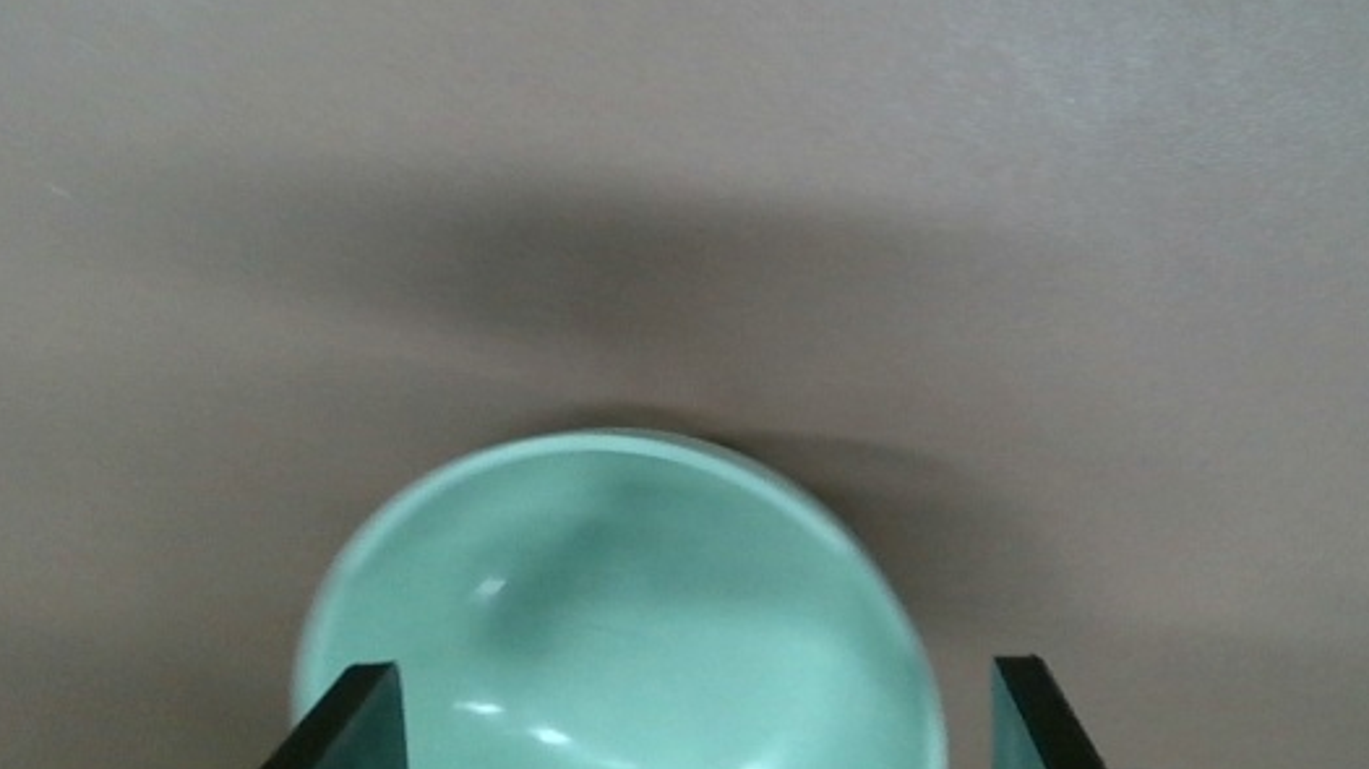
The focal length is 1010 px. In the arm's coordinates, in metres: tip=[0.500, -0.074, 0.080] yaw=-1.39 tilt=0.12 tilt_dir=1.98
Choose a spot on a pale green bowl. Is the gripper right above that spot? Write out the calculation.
Pale green bowl: at (671, 699)
Where the gripper would land: (753, 523)
Offset right in the picture ~ -0.022 m
Offset up in the picture ~ -0.050 m
Picture right, in the arm's axes = (cos(yaw), sin(yaw)) = (cos(-1.39), sin(-1.39)) = (0.180, -0.984)
Picture up, in the arm's axes = (-sin(yaw), cos(yaw)) = (0.984, 0.180)
Move = offset right * picture right + offset up * picture up = -0.022 * (0.180, -0.984) + (-0.050) * (0.984, 0.180) = (-0.053, 0.013) m
Goal = tip + move = (0.500, -0.074) + (-0.053, 0.013) = (0.447, -0.061) m
Length of the move = sqrt((-0.053)**2 + 0.013**2) = 0.055 m
Lined up (within 0.02 m)? 0.055 >= 0.02, so no
